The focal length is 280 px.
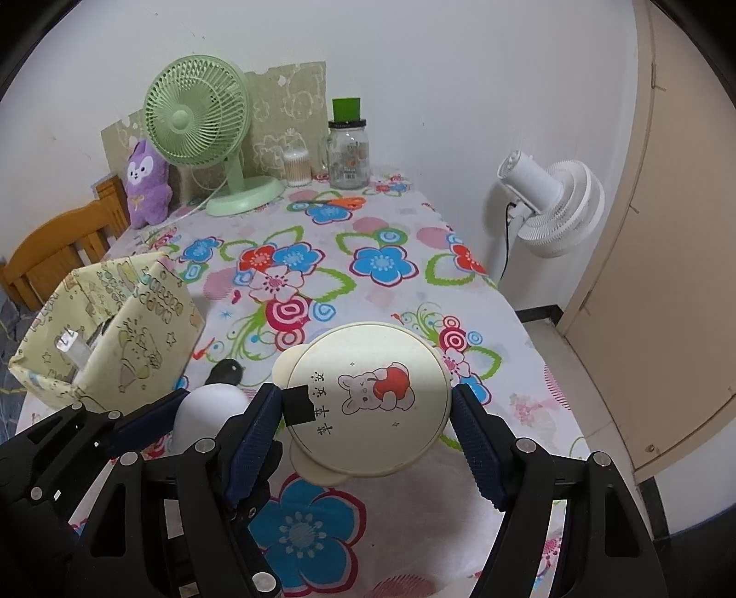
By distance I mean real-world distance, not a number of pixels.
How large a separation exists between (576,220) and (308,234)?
21.64 inches

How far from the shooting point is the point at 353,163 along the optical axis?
1.576 ft

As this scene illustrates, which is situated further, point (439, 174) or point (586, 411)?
point (586, 411)

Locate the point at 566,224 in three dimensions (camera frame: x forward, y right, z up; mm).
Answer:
(485, 441, 200)

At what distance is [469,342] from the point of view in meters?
0.25

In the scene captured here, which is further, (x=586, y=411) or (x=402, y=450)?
(x=586, y=411)

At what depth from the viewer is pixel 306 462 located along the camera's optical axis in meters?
0.11

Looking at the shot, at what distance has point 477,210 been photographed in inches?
29.59

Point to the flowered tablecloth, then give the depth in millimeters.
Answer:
(322, 529), 144 millimeters

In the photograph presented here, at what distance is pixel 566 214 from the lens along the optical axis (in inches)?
19.25

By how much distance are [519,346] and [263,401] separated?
0.786 ft

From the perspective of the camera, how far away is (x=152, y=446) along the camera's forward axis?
17.2 cm

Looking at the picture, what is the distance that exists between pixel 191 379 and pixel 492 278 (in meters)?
0.98

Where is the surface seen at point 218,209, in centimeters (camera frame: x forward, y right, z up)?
(47.1, -28.5, 20.4)

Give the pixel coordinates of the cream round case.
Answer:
(368, 400)

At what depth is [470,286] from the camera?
1.011 feet

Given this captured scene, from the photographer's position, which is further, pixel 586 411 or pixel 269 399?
pixel 586 411

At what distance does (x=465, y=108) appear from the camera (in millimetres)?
531

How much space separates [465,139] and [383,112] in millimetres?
224
